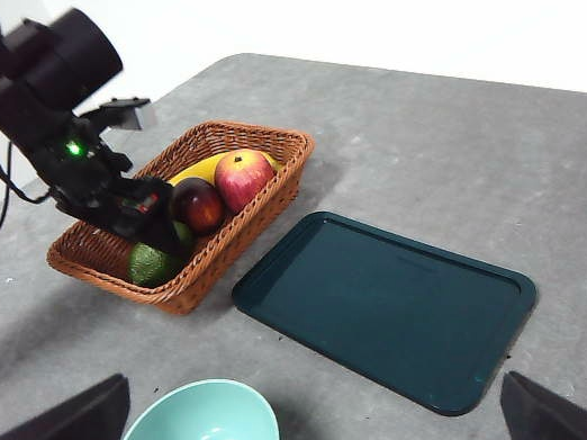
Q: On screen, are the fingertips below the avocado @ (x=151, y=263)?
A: yes
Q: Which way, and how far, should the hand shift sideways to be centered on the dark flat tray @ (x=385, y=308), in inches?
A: right 2.6 inches
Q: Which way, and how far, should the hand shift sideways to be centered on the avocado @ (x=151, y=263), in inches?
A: left 6.7 inches
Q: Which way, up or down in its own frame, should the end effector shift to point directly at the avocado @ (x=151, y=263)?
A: down
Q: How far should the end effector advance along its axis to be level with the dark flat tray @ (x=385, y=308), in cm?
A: about 33.1 centimetres
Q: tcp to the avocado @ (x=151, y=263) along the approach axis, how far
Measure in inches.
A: about 15.4 inches
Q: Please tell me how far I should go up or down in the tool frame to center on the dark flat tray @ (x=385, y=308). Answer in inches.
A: down 5.5 inches
